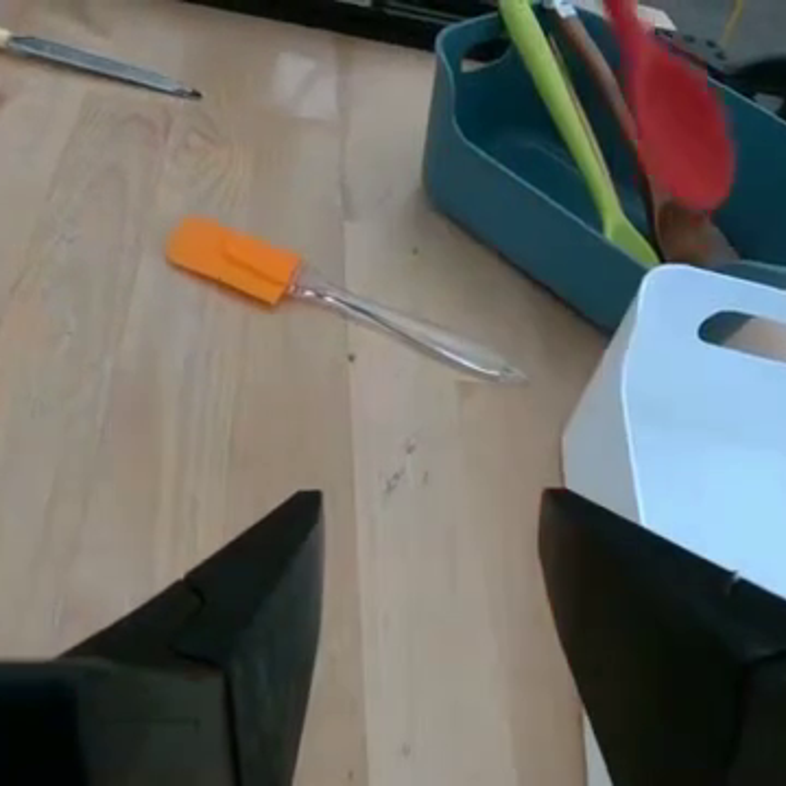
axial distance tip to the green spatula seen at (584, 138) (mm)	282
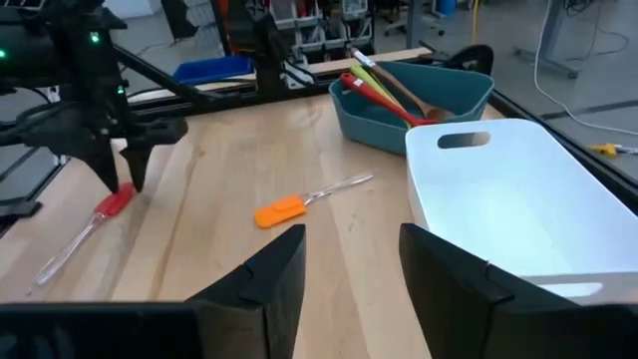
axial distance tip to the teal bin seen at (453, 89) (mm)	396
